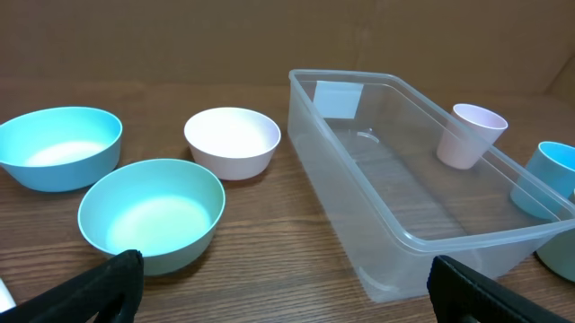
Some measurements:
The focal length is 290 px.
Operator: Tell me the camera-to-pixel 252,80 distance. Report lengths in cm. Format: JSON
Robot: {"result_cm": 60.8}
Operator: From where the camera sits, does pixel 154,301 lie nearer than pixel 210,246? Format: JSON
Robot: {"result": true}
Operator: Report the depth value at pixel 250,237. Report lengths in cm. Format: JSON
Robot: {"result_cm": 29.8}
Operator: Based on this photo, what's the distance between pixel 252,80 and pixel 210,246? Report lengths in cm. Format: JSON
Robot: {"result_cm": 41.3}
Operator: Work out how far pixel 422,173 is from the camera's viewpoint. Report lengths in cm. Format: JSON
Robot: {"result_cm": 40.9}
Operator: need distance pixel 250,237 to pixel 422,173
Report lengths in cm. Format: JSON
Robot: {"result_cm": 26.1}
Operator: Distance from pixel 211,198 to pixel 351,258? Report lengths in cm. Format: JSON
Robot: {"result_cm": 15.1}
